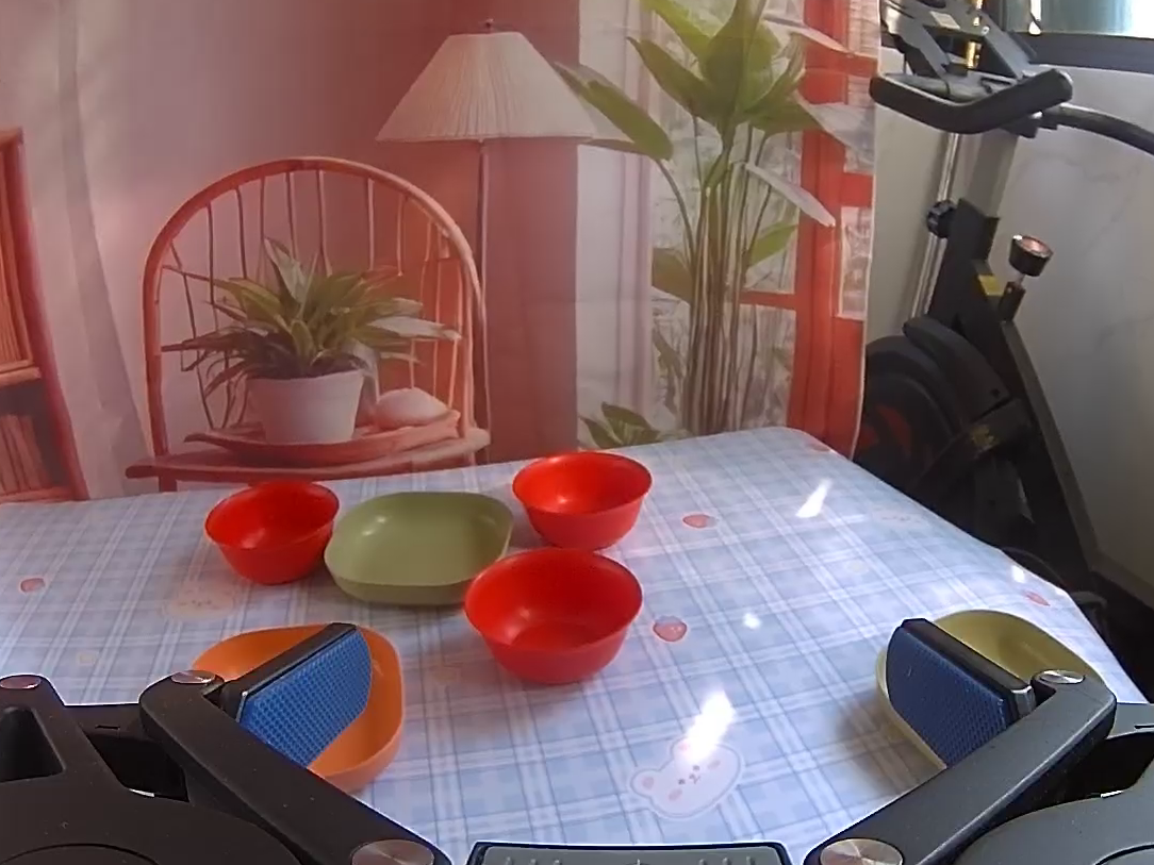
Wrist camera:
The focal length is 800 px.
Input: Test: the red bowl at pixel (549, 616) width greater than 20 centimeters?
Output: no
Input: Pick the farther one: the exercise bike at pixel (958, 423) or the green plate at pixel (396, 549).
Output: the exercise bike
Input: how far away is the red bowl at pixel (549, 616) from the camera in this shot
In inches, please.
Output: roughly 22.2 inches
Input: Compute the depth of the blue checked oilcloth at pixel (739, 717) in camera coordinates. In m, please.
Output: roughly 0.488 meters
